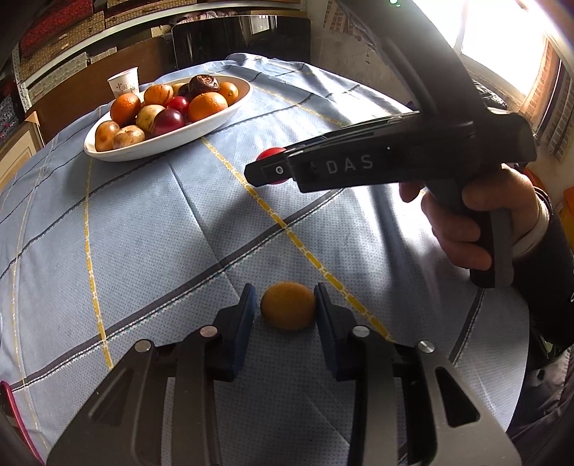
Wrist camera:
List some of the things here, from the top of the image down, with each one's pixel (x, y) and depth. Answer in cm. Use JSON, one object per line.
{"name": "brown round fruit", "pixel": [199, 84], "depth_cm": 20.9}
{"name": "orange fruit", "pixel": [228, 90], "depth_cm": 23.9}
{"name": "brown round fruit", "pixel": [161, 94], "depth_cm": 19.9}
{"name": "orange fruit", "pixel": [205, 105], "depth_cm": 20.0}
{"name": "orange fruit", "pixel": [125, 109], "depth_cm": 18.6}
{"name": "brown round fruit", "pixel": [145, 118], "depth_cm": 19.4}
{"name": "white oval plate", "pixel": [191, 132], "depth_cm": 19.1}
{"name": "brown round fruit", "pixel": [131, 134], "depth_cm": 18.0}
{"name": "brown round fruit", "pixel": [286, 306], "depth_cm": 10.9}

